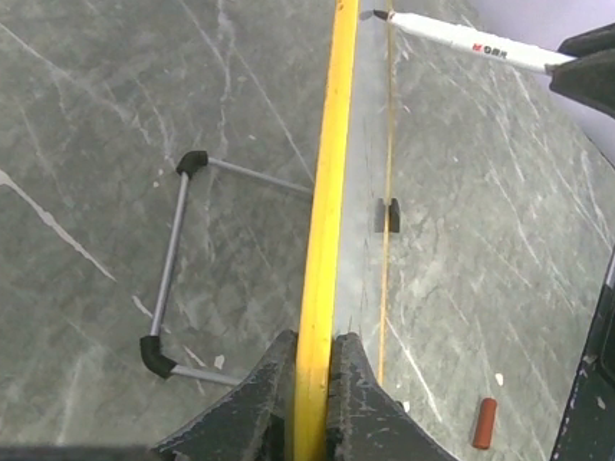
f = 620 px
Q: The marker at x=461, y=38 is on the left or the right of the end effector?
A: right
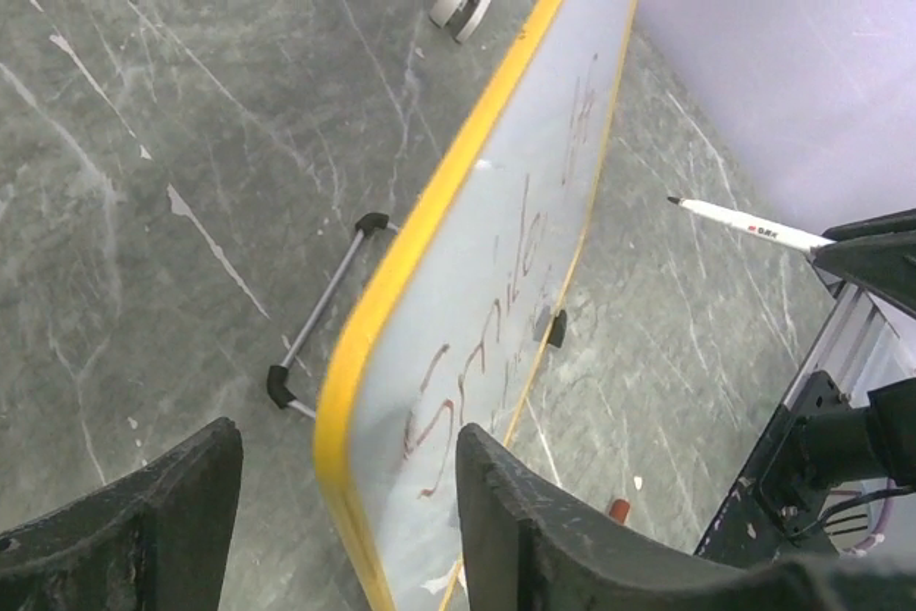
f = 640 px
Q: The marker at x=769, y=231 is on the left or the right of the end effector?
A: right
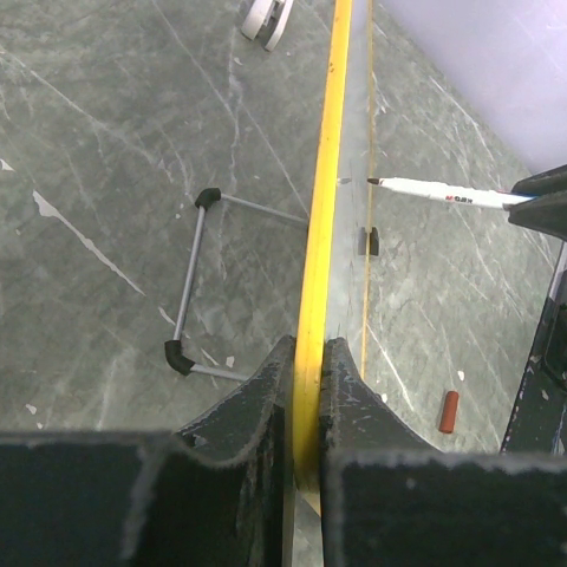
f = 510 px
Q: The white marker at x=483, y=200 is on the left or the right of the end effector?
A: right
